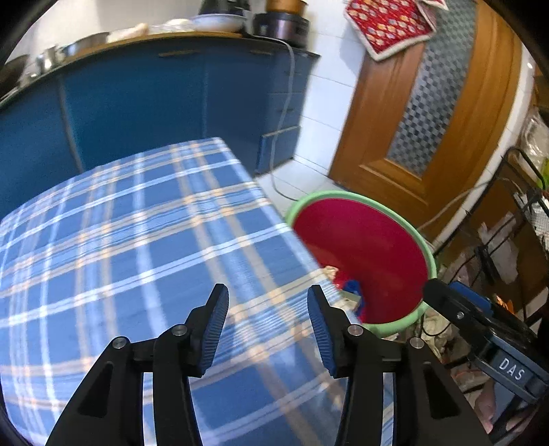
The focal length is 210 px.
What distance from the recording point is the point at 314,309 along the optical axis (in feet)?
0.342

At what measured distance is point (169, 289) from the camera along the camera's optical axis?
6.66 inches

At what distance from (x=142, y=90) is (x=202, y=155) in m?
0.380

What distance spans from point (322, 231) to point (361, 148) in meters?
0.924

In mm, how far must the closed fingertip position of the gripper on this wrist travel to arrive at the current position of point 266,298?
51

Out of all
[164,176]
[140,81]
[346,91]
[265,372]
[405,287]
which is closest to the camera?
[265,372]

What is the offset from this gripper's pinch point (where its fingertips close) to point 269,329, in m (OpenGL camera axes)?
(0.000, -0.042, -0.029)

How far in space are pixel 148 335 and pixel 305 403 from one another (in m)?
0.136

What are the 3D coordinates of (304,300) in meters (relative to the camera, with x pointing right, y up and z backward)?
(0.031, -0.059, -0.180)

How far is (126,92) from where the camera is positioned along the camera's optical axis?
0.373 metres

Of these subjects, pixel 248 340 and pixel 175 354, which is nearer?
pixel 175 354

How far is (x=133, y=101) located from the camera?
1.348 ft

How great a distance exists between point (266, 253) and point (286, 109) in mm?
1105

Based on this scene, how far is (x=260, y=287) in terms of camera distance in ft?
0.604

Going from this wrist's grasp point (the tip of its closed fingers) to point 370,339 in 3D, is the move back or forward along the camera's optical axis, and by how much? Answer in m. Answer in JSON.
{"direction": "back", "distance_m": 0.061}

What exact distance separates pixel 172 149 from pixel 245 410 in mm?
386

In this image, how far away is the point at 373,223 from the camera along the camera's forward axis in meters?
0.362

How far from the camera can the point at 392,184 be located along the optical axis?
3.502 feet

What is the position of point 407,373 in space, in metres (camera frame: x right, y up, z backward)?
(0.050, -0.050, -0.052)

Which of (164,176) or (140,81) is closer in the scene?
(164,176)

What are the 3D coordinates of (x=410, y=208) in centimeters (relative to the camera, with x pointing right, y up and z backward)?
(85.4, 15.6, -107.7)

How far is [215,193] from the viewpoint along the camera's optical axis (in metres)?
0.260

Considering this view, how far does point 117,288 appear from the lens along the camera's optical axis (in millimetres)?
158

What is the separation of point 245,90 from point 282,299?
0.858 m

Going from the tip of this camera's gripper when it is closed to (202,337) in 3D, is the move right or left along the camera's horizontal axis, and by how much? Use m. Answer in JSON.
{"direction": "left", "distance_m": 0.026}

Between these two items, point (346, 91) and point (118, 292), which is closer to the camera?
point (118, 292)

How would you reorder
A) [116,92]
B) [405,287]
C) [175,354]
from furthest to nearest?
[116,92] > [405,287] > [175,354]
